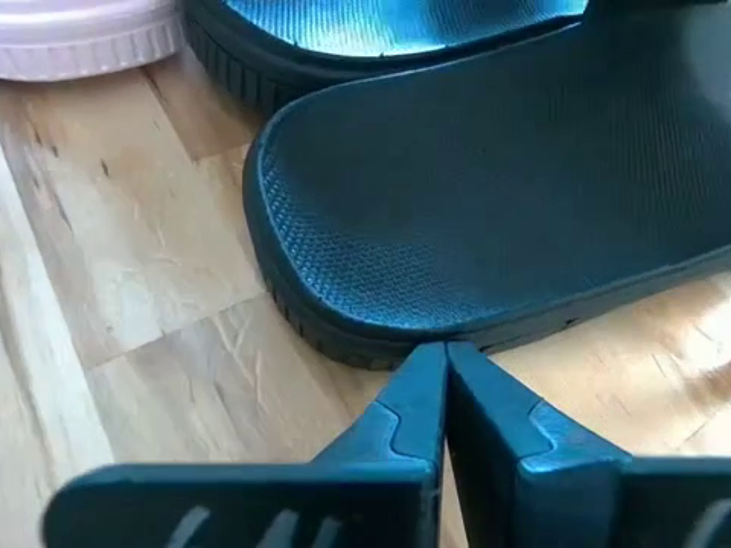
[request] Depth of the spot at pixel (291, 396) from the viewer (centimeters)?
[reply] 11.6cm.
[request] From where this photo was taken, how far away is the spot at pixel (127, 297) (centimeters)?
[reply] 12.4cm.
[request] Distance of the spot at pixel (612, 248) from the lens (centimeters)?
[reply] 11.6cm.
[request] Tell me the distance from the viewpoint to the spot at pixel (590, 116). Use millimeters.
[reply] 134mm.
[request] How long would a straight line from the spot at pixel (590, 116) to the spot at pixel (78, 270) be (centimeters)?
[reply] 14.1cm.
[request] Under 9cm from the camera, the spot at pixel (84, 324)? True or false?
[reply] False.
